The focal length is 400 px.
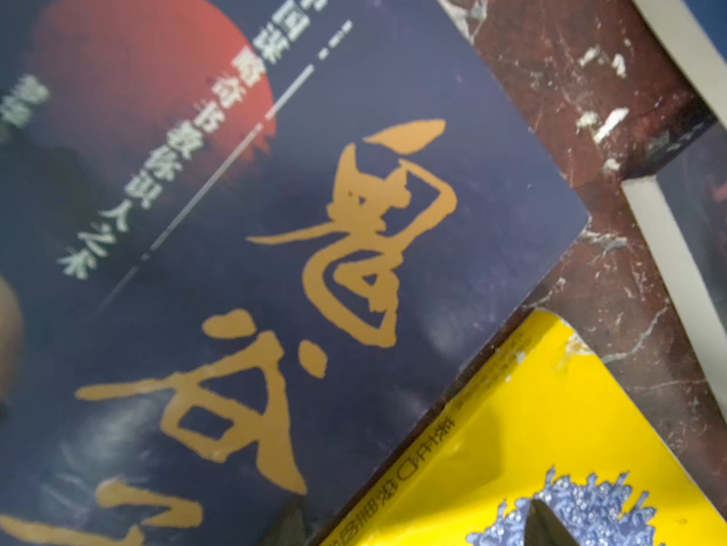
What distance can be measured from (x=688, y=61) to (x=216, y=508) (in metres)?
0.154

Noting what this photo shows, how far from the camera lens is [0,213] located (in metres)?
0.079

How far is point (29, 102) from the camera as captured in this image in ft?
0.254

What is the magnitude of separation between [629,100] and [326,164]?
90mm

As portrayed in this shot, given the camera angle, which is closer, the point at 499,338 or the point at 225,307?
the point at 225,307

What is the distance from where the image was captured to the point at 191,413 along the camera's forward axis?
0.087 m

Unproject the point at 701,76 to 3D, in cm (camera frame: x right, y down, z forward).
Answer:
(8.8, -4.8, 9.5)

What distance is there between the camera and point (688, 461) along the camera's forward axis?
0.131 meters

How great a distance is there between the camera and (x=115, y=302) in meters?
0.083

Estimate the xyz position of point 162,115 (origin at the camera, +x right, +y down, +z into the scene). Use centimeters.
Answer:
(-3.6, -2.7, 7.9)

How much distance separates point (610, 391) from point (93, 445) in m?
0.125

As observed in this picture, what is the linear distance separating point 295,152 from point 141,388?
54 mm

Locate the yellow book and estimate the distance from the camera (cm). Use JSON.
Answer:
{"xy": [492, 430], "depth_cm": 10.1}

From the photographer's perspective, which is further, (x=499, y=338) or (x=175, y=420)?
(x=499, y=338)

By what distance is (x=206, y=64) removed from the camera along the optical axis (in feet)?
0.258

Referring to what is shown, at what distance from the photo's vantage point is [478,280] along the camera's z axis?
88 millimetres

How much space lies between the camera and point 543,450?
0.104 metres

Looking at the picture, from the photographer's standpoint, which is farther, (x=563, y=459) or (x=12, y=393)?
(x=563, y=459)
